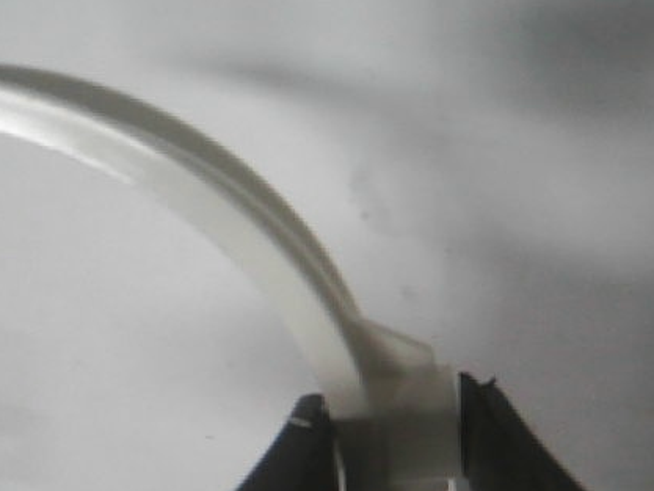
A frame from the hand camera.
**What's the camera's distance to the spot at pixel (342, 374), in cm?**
10.7 centimeters.

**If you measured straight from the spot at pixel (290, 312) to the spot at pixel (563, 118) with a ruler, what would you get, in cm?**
9.1 centimeters.

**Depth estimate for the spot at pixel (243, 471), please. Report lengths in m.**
0.203 meters.

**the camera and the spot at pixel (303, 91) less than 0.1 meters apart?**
Nope.

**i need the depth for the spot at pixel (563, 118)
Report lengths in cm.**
16.7 centimeters.

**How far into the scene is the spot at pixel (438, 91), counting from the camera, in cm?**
17.1 centimeters.

